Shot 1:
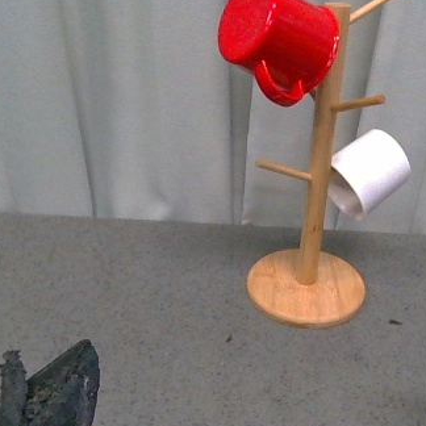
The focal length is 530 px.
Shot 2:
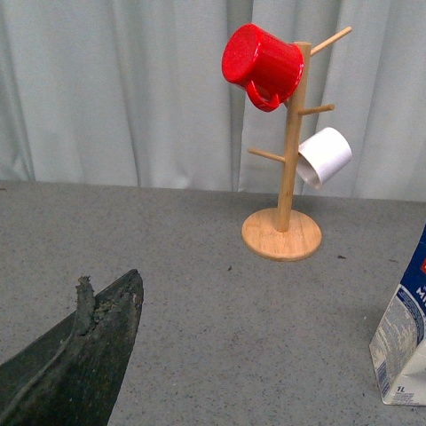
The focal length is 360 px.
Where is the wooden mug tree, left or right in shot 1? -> right
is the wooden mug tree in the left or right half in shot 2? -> right
